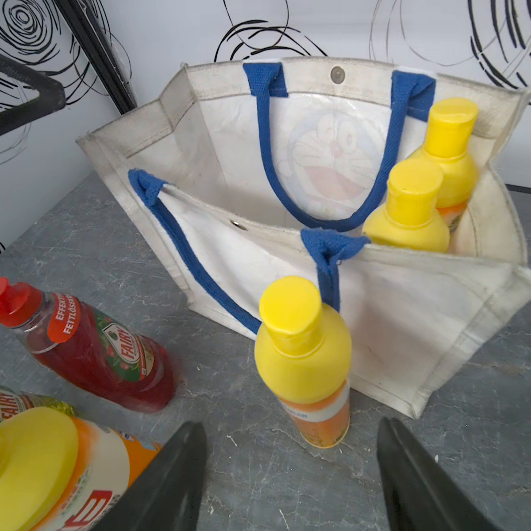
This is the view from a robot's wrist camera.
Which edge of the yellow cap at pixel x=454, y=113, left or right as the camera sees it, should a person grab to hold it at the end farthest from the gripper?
right
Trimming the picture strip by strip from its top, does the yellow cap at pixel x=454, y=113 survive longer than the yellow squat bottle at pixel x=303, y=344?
no
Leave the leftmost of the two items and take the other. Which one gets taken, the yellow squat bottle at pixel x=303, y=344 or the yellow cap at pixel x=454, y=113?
the yellow cap
